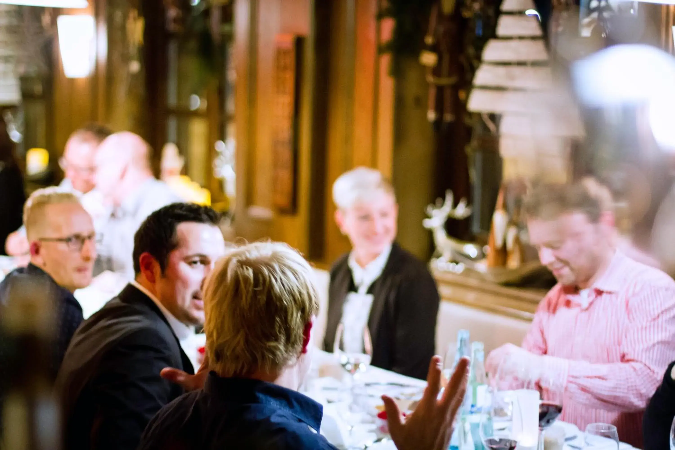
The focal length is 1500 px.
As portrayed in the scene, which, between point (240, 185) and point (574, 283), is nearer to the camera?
point (574, 283)

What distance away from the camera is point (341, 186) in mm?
6571

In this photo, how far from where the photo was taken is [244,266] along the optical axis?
2.77 metres

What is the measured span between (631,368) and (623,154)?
1.71 metres

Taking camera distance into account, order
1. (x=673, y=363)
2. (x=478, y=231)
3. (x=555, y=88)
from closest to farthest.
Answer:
(x=673, y=363)
(x=555, y=88)
(x=478, y=231)

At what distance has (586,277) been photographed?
16.8 feet

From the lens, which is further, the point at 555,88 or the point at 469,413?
the point at 555,88

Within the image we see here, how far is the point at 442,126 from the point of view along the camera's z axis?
8.09m

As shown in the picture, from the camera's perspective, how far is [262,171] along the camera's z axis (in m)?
10.5

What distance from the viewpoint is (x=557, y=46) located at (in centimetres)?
675

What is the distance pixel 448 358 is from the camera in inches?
179

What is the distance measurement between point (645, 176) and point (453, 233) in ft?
7.70

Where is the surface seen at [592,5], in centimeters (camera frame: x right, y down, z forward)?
(107, -93, 633)

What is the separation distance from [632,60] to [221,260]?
3.66 m

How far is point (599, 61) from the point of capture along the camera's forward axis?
252 inches

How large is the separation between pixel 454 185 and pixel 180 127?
5.59 metres

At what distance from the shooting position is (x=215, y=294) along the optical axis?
2.80 meters

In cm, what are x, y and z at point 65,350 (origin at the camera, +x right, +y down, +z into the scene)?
(-86, 40, 476)

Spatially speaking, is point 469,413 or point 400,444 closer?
point 400,444

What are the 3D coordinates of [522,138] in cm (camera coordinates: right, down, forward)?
(88, -41, 718)

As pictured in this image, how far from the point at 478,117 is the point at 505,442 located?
14.7 feet

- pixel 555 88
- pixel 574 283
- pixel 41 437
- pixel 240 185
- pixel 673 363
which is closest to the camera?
pixel 41 437

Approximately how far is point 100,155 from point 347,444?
5426 millimetres
